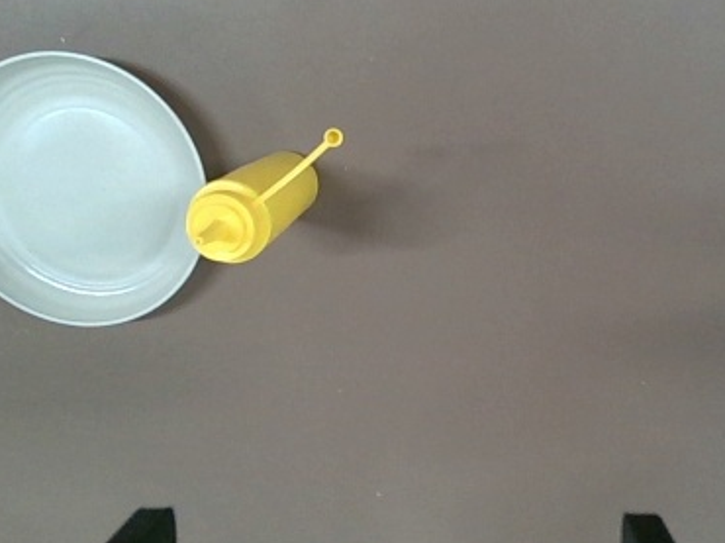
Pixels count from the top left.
Please compare point (582, 95) and point (516, 455) and say which is nearer to the camera.
Point (582, 95)
How far back from the lens is point (198, 359)?
62 centimetres
Quick one: depth of point (624, 394)?
57 centimetres
What's the z-distance of point (435, 422) from the camera?
60 centimetres
At what distance from the camera does point (484, 216) appear?
55 centimetres
Range to point (290, 118)?
55 centimetres
